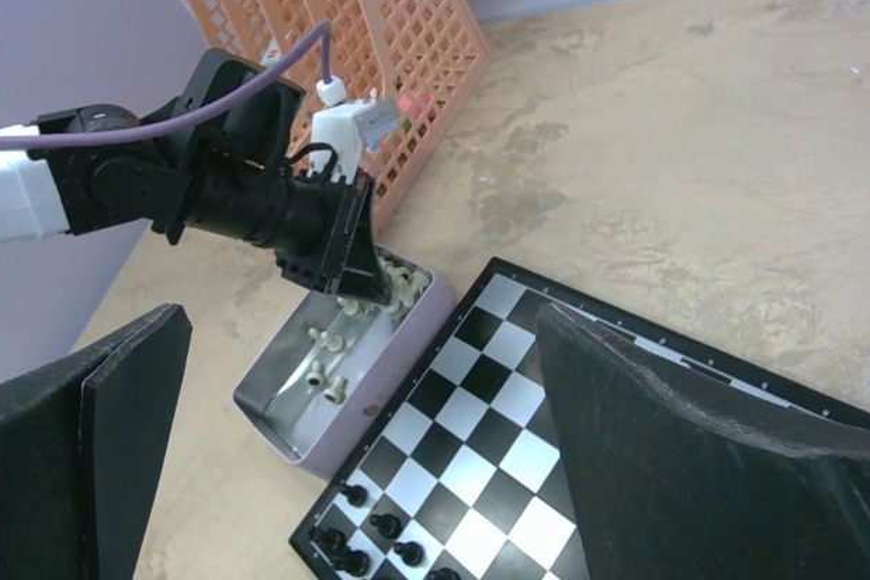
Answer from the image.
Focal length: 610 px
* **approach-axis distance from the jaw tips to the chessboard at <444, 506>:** 4.5 cm
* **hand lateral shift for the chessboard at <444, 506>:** 5.6 cm to the right
